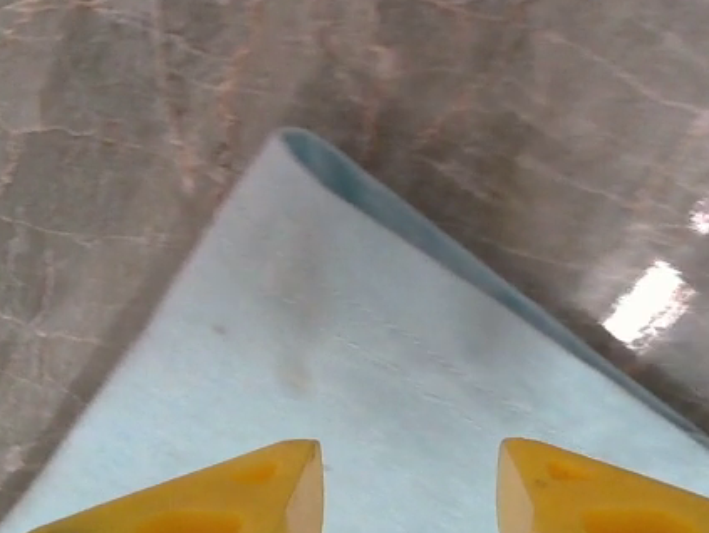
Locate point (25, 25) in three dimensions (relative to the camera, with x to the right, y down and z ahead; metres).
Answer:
(-0.060, -0.044, 0.121)

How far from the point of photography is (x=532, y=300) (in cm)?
12.6

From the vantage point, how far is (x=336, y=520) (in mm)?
148

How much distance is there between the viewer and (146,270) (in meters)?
0.136

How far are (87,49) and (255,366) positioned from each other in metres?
0.069

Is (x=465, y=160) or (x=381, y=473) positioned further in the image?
(x=381, y=473)

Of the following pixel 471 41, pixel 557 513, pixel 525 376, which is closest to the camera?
pixel 557 513

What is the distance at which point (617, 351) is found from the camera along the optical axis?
127mm

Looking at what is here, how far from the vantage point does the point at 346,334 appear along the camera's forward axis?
13.3 centimetres

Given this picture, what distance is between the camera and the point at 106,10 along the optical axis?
0.118 m

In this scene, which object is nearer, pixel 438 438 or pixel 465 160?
pixel 465 160

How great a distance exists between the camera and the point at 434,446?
139mm

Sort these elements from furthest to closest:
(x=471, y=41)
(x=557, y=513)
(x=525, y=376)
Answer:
(x=525, y=376), (x=471, y=41), (x=557, y=513)

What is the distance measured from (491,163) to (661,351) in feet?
0.167

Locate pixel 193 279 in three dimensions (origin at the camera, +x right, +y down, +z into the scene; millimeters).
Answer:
(-32, 2, 135)

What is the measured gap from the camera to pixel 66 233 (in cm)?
13.5

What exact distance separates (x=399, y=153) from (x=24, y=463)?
113 millimetres

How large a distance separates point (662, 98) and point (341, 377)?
0.268ft

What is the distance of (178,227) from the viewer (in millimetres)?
131

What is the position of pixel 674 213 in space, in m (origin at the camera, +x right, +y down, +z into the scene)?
(0.059, -0.010, 0.116)

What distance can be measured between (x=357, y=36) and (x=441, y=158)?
2.6 centimetres

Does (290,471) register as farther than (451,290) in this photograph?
No
